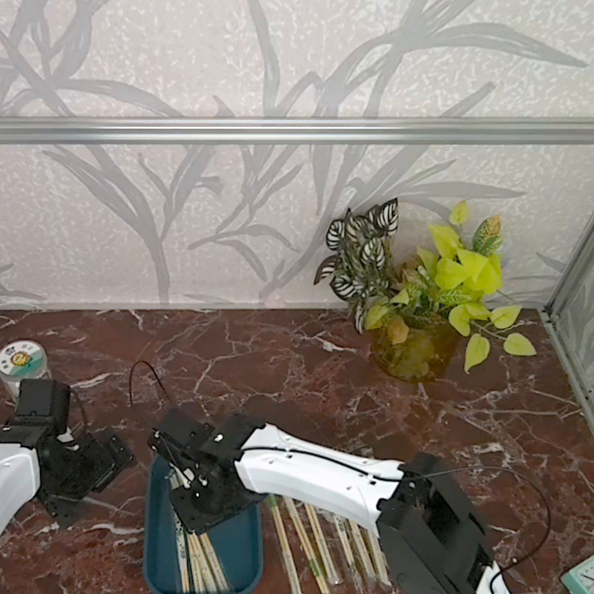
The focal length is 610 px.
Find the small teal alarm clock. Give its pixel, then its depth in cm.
(592, 581), 86.0 cm
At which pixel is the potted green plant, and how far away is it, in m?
(411, 309), 0.981 m
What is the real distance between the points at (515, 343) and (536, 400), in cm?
23.9
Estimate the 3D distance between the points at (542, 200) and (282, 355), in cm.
54.1
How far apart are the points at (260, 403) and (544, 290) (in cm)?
64.4
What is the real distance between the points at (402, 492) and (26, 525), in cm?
61.3
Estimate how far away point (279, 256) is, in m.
1.186
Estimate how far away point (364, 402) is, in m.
1.090
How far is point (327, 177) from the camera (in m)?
1.052
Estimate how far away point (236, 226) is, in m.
1.129
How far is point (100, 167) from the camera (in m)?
1.030
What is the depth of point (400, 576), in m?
0.575
